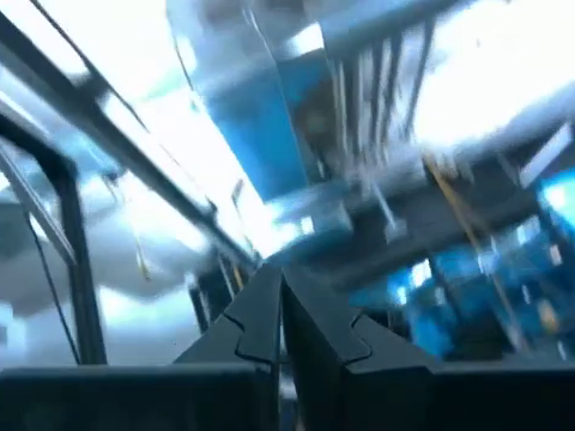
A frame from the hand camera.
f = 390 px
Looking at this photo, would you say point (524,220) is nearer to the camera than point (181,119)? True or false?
false
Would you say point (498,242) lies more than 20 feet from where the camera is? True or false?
false
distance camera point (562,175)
13.3 feet
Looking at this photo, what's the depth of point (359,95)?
8.7 feet
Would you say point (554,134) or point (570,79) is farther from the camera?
point (554,134)
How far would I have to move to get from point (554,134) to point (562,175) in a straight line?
1.6 feet
